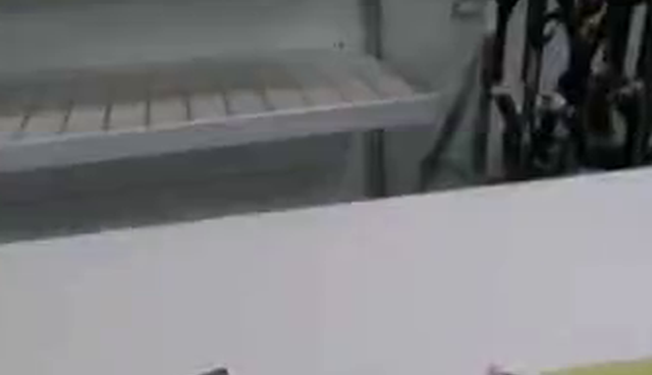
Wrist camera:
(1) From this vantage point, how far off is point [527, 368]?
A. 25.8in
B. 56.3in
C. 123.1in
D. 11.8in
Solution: D.
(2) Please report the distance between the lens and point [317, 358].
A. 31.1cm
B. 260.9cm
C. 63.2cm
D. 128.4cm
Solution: A.
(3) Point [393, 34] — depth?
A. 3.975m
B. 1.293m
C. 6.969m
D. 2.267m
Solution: B.
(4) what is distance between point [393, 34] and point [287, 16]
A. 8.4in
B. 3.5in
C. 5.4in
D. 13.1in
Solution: A.
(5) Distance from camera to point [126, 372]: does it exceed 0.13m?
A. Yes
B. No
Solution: A.
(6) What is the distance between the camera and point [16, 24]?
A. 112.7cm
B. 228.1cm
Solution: A.
